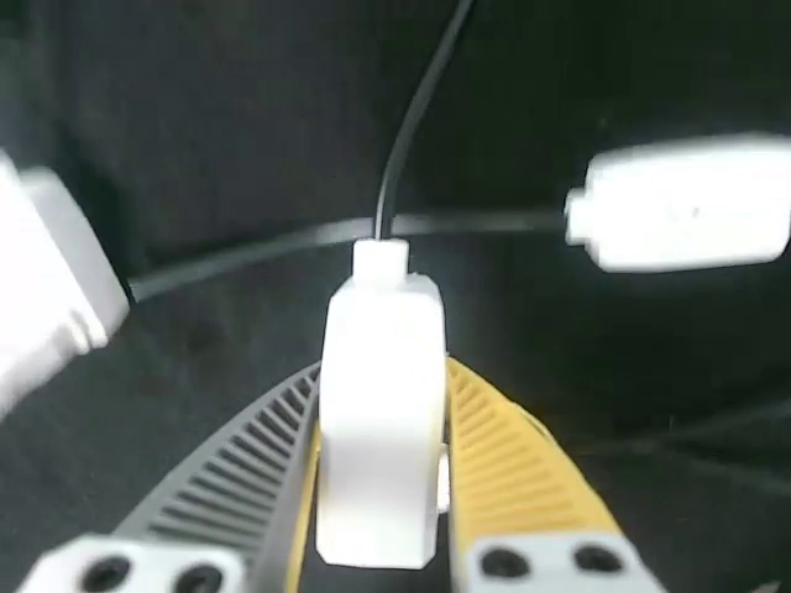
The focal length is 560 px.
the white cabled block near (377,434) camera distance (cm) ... 10.8
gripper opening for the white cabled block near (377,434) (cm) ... 2.4
